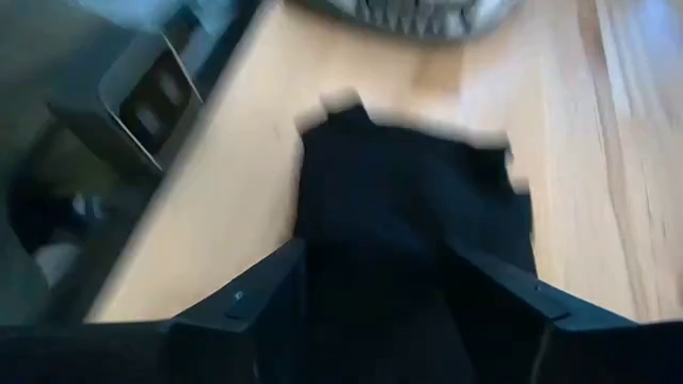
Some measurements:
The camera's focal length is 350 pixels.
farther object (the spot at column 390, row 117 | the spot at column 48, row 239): the spot at column 390, row 117
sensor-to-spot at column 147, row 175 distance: 160 mm
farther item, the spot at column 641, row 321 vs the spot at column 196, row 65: the spot at column 196, row 65
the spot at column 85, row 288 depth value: 141 mm
